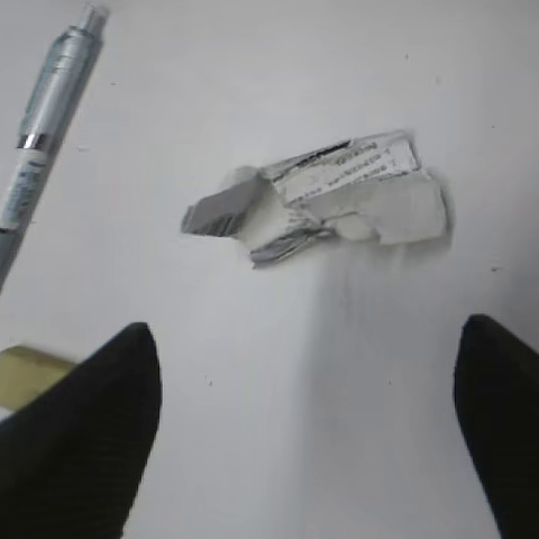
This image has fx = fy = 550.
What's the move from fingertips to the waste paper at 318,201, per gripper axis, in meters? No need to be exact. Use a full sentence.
The three-part move needed to put the fingertips on the waste paper at 318,201 is 0.01 m to the right, 0.01 m up and 0.09 m forward.
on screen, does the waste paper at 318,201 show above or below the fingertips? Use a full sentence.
In the 2D image, the waste paper at 318,201 is above the fingertips.
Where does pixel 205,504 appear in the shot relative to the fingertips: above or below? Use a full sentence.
In the shot, pixel 205,504 is below the fingertips.
